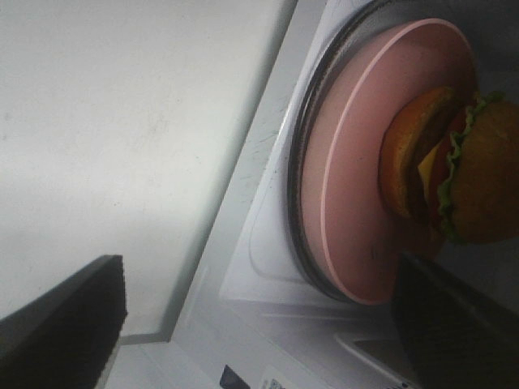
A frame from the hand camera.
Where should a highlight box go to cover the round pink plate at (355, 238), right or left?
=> right
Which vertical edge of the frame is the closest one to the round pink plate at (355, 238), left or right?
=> right
